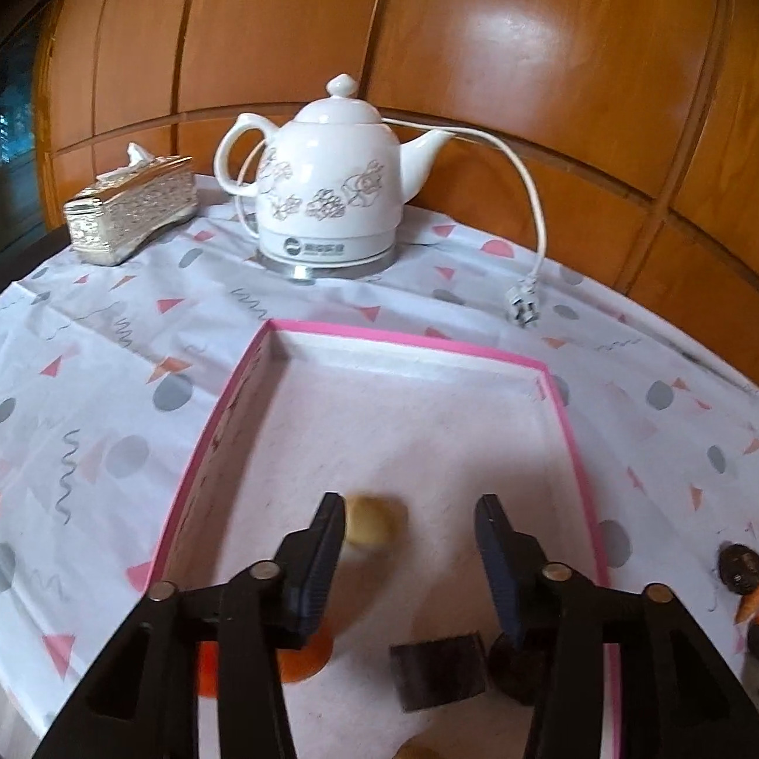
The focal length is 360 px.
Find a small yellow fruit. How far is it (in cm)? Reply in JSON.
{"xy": [371, 520], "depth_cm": 15.2}
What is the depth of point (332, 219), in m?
0.27
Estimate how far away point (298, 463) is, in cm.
17.5
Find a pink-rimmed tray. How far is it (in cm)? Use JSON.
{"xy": [426, 422], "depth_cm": 20.9}
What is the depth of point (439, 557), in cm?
15.5
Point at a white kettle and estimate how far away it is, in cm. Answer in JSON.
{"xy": [335, 177], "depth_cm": 24.3}
